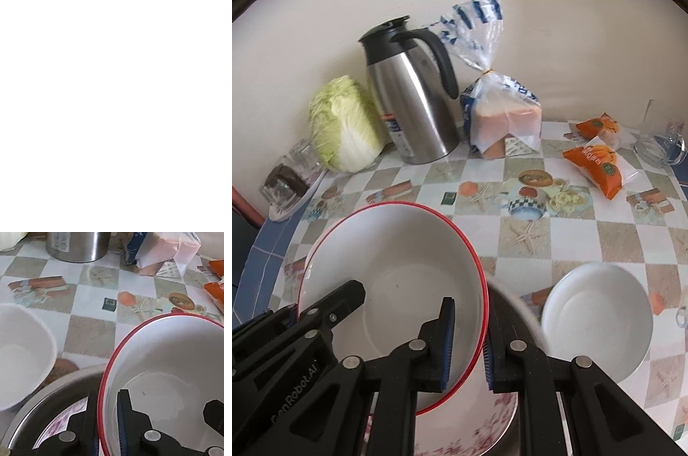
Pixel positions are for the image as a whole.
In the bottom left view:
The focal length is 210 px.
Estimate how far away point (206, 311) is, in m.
0.353
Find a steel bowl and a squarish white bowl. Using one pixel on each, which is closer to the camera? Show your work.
Steel bowl: at (52, 398), depth ≈ 17.7 cm
Squarish white bowl: at (1, 357), depth ≈ 24.4 cm
Depths: 17.7 < 24.4
Closer: steel bowl
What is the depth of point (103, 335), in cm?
28.8
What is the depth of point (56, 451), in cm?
6.9
